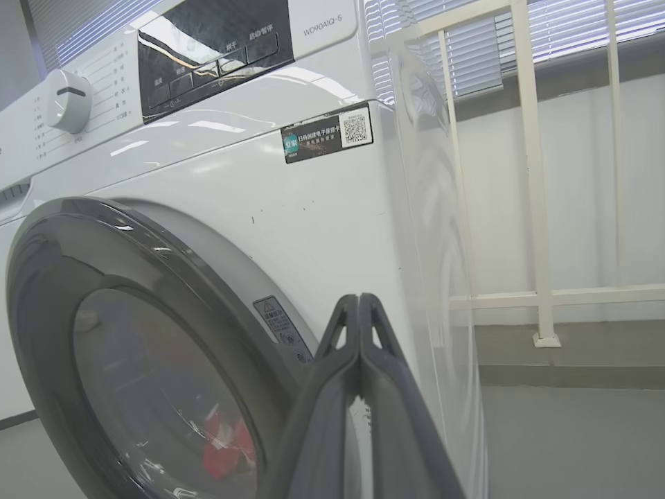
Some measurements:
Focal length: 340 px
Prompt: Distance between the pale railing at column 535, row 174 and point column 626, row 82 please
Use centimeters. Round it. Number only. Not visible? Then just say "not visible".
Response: 30

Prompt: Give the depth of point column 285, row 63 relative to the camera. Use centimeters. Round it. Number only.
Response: 23

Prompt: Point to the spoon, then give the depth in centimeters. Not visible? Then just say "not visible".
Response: not visible

